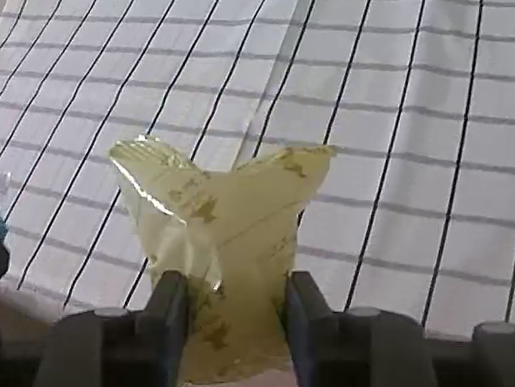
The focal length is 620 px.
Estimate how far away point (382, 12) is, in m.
0.481
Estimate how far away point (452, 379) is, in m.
0.086
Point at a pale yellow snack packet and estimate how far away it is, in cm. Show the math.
Location: (224, 229)
Edge pixels: (209, 383), (220, 173)
Apparent size = sqrt((220 - 209)^2 + (383 - 173)^2) = 210 px
Physical size: about 4.9 cm
Distance = focal length * physical size / apparent size = 620 * 4.9 / 210 = 14.5 cm
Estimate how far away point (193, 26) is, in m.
0.539
